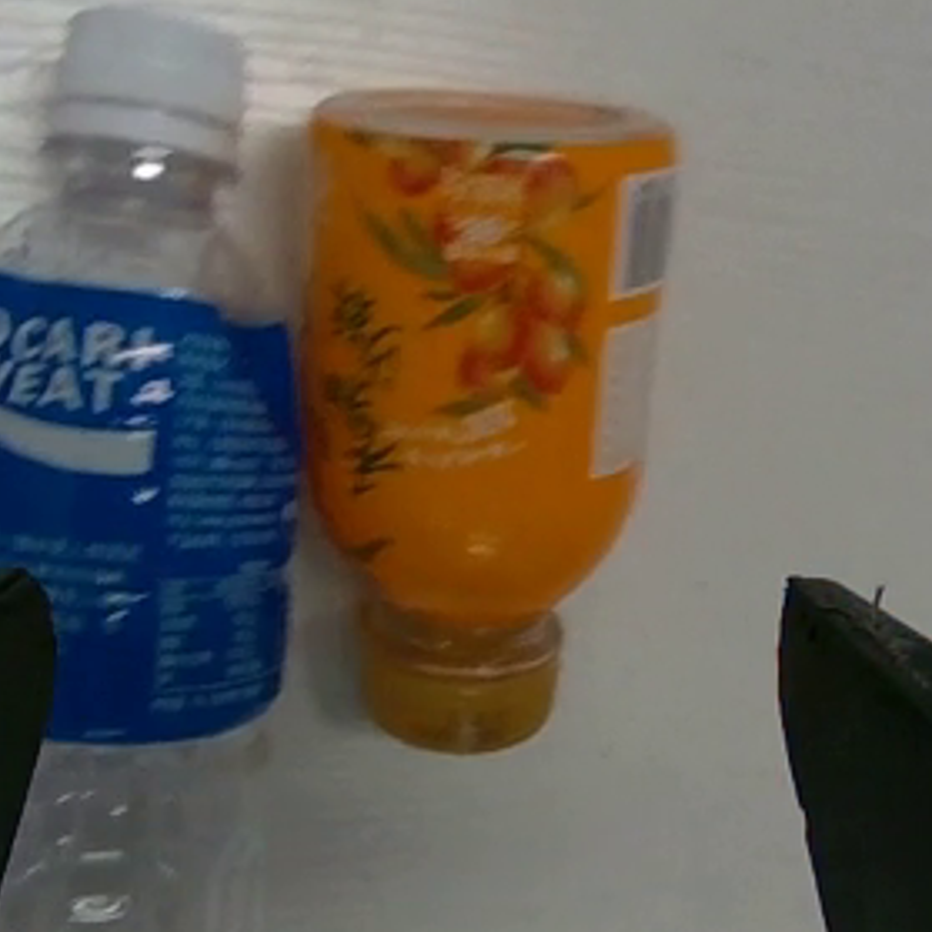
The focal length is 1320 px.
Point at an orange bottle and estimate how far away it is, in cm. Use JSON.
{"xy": [492, 228], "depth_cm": 19.9}
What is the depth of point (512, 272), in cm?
20.2
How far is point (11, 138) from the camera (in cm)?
24.2
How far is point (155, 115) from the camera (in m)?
0.21
